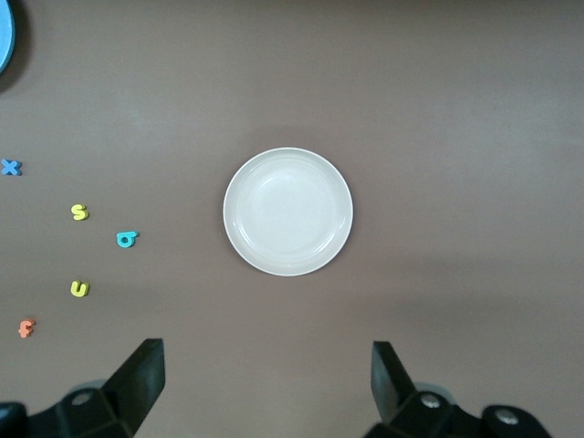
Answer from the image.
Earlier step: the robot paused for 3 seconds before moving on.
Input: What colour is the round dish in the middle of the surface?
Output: The dish in the middle is white.
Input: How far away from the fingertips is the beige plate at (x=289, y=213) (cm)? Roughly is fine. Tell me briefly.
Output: Estimated at 40 cm.
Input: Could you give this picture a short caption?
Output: A plate and colourful letters on a grey surface
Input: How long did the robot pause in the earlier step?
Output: 3 seconds
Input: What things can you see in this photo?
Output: Plate, small letter shapes, blue round object, black gripper parts
